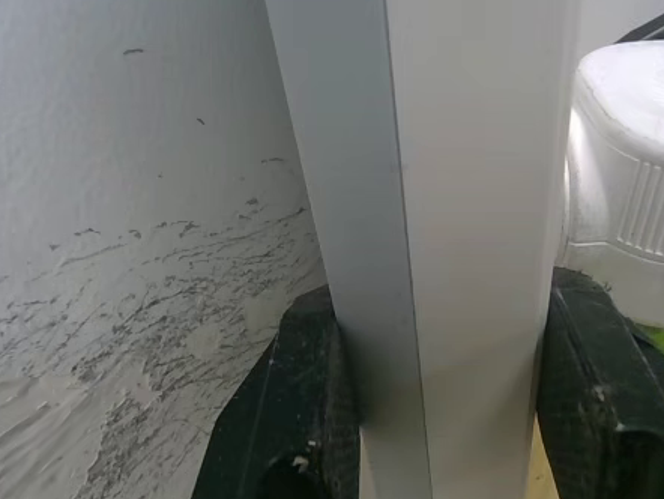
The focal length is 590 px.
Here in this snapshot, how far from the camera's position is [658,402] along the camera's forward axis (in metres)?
0.059

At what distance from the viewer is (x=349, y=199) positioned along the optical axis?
6.7 cm

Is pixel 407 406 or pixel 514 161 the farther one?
pixel 407 406

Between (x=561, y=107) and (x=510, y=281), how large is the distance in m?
0.021

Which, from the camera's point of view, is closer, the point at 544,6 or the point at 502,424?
the point at 544,6

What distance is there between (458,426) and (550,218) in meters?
0.035

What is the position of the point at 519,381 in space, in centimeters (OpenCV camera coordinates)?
(2.5, 1.8, 7.9)

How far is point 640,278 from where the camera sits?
97 mm

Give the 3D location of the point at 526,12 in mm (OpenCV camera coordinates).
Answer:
(19, -23, 55)

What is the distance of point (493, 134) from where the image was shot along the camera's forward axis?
0.059m

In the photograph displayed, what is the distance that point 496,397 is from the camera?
8.0cm

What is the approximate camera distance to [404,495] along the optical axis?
0.324ft

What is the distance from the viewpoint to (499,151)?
60 millimetres

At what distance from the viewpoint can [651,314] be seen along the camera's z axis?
9.9 centimetres

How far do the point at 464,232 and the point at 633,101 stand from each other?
54mm

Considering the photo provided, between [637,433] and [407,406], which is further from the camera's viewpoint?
[407,406]

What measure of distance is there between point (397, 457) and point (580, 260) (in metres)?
0.046

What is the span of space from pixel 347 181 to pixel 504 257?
20 mm

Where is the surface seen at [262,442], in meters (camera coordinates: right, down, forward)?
(-0.007, 0.020, 0.063)

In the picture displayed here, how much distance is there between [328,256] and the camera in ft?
0.242
